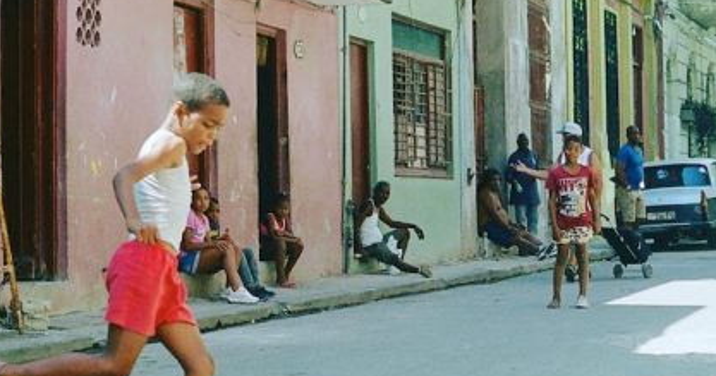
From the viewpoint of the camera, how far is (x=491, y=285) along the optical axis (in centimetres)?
2057

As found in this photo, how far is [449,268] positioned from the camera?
75.1ft

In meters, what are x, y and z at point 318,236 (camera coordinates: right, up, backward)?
(-0.46, -0.56, -20.34)

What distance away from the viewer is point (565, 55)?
32.6 m

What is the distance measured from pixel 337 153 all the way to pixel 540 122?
1007cm

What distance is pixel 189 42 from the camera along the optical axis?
1748 cm

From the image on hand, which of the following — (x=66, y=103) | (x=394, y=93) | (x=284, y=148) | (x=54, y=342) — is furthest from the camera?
(x=394, y=93)

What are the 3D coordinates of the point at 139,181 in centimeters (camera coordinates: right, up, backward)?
(-76, 2, -605)

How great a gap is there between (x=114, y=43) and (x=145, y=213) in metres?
9.50

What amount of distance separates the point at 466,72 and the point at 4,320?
14431mm

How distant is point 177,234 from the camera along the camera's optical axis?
6.17 metres

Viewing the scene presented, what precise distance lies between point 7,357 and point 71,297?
3.22 meters

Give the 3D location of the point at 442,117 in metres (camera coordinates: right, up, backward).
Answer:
(1.22, 1.02, -25.35)

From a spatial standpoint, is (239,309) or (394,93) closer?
(239,309)

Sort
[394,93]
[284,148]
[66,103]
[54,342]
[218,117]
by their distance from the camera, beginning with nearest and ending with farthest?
[218,117], [54,342], [66,103], [284,148], [394,93]

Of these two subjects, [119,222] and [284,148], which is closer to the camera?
[119,222]

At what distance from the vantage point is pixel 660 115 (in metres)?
41.1

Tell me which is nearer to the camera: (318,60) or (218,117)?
(218,117)

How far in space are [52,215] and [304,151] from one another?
6066 mm

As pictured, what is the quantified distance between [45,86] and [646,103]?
88.8ft

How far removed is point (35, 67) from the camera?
14393 mm

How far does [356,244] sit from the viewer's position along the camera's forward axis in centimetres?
2121

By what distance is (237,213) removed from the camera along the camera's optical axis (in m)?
18.2
